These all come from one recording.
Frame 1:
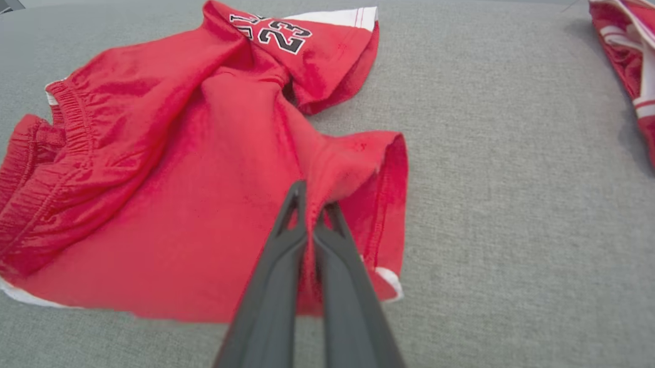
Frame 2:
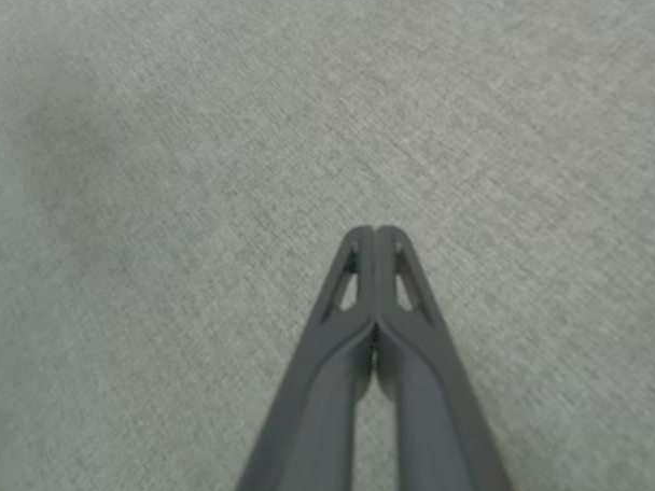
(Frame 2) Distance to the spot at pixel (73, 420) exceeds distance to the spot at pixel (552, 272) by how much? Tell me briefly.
Estimated 3.4 cm.
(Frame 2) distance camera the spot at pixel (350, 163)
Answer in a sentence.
It's about 17.5 cm away.
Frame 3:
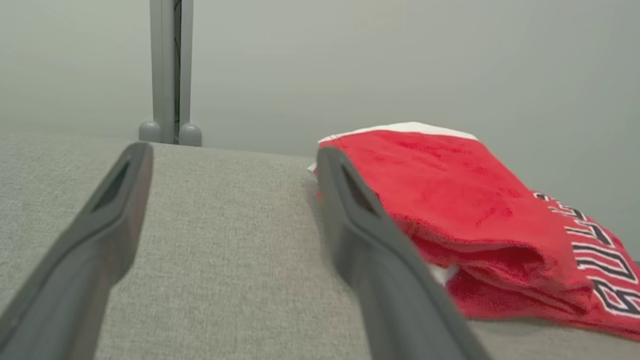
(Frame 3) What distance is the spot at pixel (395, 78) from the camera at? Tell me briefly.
Approximately 69.3 cm.
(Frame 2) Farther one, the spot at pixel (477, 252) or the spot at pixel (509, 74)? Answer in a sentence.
The spot at pixel (509, 74) is the more distant one.
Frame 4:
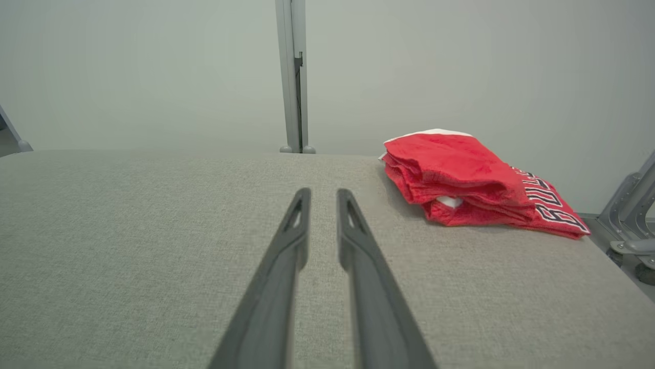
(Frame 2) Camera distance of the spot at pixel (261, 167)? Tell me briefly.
18.6 cm or so.
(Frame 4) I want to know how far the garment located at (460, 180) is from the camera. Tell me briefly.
26.3 cm or so.
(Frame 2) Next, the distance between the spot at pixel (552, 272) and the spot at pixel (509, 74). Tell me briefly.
Estimated: 7.5 cm.
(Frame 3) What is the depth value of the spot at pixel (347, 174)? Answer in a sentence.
Its depth is about 10.1 cm.
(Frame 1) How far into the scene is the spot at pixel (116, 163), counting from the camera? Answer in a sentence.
The depth is 19.2 cm.
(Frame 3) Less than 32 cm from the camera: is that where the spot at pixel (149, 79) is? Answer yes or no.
No.
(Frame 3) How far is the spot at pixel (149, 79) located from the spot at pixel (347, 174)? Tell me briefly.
Best guess: 63.9 cm.
